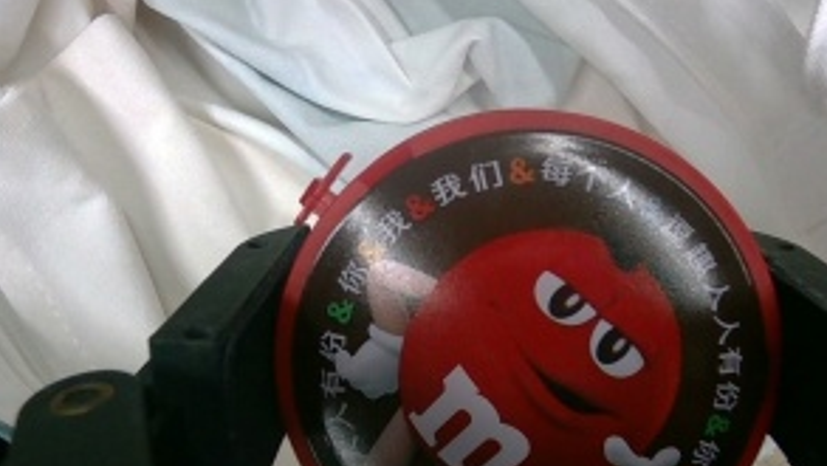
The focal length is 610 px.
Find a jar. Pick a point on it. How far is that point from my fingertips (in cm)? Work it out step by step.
Where the fingertips would meet: pixel (507, 272), depth ~ 11.2 cm
Jar: pixel (526, 354), depth ~ 6.7 cm
Ahead = object depth - fingertip depth = 6.7 - 11.2 = -4.5 cm
Right of the fingertips ~ -0.1 cm
Down from the fingertips ~ 0.6 cm
Straight-line distance = sqrt(ahead**2 + right**2 + down**2) = sqrt((-4.5)**2 + (-0.1)**2 + 0.6**2) = 4.5 cm
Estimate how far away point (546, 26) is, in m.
0.212
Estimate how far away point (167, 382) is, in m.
0.061
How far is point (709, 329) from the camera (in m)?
0.068
